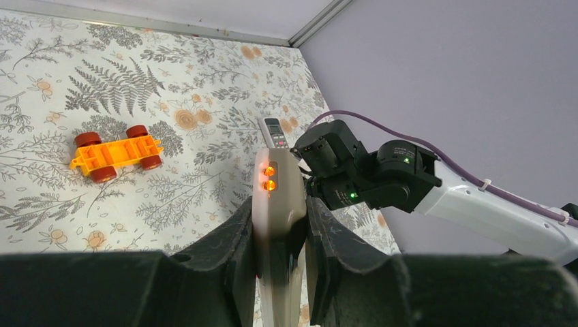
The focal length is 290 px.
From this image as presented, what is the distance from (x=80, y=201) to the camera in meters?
0.35

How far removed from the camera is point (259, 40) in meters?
0.80

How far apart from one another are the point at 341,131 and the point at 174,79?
335 mm

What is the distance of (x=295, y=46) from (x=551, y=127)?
2.267ft

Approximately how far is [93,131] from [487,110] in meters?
0.80

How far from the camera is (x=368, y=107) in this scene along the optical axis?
2.811 ft

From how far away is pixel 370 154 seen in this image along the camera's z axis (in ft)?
1.32

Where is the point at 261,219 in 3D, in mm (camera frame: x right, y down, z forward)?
(-11, 19, 107)

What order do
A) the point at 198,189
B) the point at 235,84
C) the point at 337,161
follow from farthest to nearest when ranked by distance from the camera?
the point at 235,84, the point at 198,189, the point at 337,161

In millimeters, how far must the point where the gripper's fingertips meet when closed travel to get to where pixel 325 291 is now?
74

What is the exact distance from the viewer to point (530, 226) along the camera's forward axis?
1.101 ft

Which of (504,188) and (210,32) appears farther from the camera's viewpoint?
(504,188)

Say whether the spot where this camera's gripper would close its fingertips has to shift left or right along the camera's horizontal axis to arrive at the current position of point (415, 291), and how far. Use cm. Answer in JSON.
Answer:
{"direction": "right", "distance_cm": 1.6}

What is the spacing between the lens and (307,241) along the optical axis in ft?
0.40

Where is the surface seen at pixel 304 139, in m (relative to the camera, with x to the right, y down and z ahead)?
(0.018, -0.035, 0.387)

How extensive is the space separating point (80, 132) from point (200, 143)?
0.582 feet

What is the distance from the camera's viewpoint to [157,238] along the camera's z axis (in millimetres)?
402

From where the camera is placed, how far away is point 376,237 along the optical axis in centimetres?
81.4

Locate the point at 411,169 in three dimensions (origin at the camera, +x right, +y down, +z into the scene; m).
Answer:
(0.140, 0.004, 0.338)

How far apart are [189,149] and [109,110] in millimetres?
129

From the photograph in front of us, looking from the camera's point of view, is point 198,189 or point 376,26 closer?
point 198,189

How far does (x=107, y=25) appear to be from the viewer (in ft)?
1.55

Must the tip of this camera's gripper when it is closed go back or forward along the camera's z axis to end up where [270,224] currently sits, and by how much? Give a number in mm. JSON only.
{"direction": "back", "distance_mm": 43}

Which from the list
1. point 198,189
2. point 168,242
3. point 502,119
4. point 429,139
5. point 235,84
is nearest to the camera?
point 168,242

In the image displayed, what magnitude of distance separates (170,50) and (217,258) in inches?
22.40

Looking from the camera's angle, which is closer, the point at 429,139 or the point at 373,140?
the point at 429,139

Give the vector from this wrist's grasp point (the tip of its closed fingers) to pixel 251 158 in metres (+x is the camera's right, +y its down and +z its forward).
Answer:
(-0.075, -0.035, 0.438)
